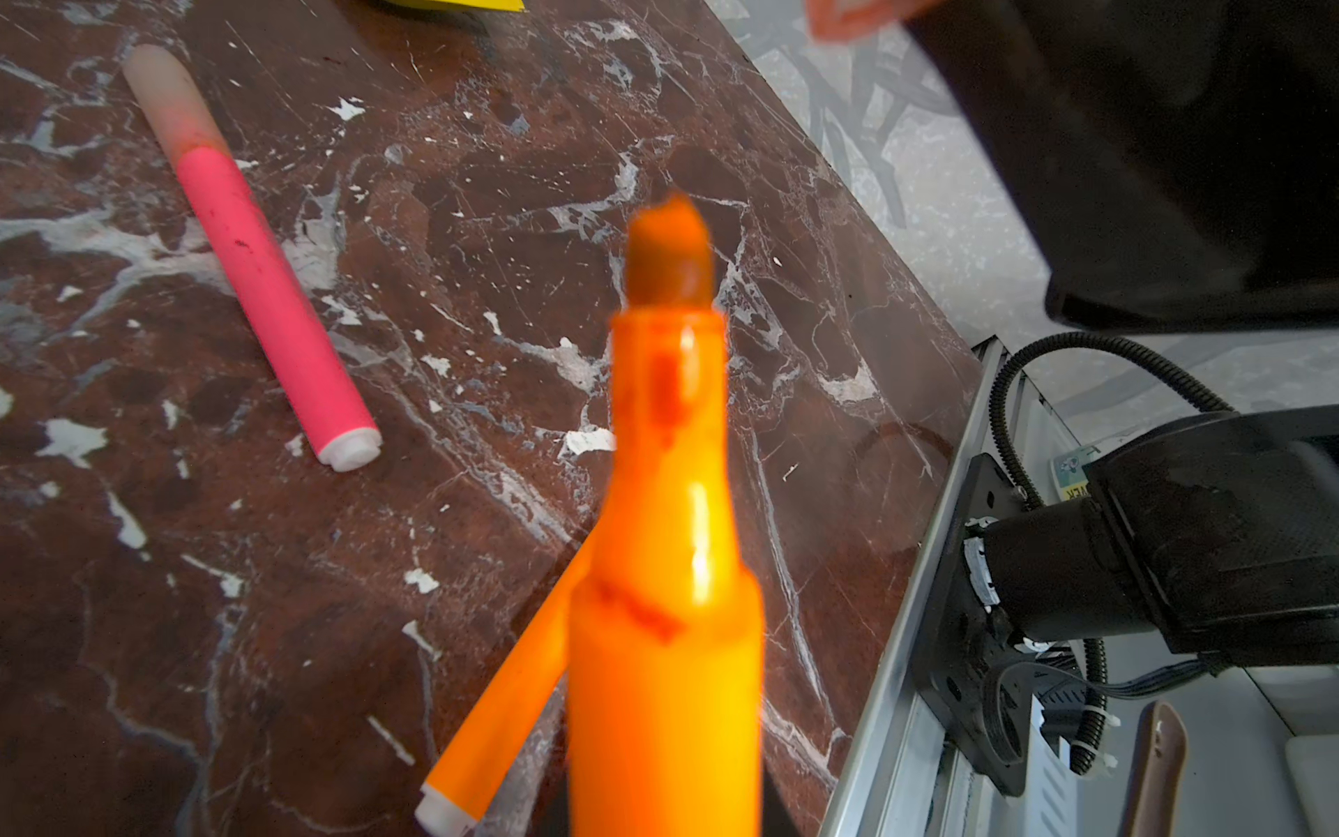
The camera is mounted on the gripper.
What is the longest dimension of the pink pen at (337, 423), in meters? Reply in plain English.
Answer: The physical length of the pink pen at (337, 423) comes to roughly 0.139m.
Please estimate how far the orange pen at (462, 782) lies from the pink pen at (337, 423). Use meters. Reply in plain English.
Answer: The Euclidean distance from the orange pen at (462, 782) to the pink pen at (337, 423) measures 0.090m.
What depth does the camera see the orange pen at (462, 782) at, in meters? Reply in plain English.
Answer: From the lens, the orange pen at (462, 782) is about 0.109m away.
